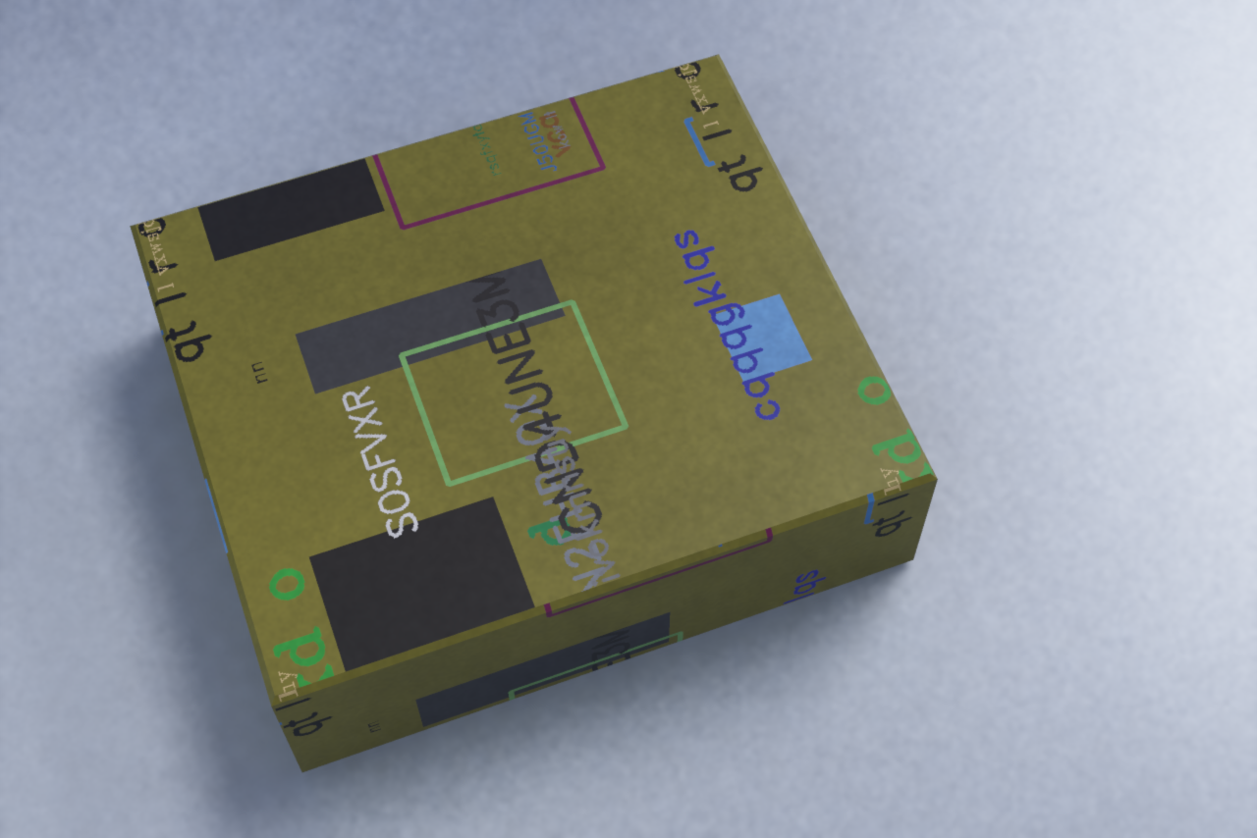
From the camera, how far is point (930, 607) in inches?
10.05

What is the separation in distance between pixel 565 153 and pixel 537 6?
5.7 cm

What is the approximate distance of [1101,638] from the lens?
0.253 metres

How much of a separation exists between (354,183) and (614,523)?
0.064 meters

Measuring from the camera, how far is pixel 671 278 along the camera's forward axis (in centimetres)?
25.2

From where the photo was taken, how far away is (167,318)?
0.249m

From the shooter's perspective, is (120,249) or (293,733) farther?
(120,249)

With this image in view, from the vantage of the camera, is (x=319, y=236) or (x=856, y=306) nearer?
(x=319, y=236)

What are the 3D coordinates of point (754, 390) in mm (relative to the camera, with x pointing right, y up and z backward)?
(16, 4, -243)

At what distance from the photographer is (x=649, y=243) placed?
254 millimetres

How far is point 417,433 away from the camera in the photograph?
0.787 ft

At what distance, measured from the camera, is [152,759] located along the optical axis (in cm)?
24.5

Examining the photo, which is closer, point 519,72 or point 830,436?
point 830,436

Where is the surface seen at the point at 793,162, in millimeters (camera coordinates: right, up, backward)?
(26, 40, -293)

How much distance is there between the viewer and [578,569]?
230mm

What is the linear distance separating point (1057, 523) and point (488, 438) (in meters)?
0.082

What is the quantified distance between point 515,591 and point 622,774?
3.2 cm

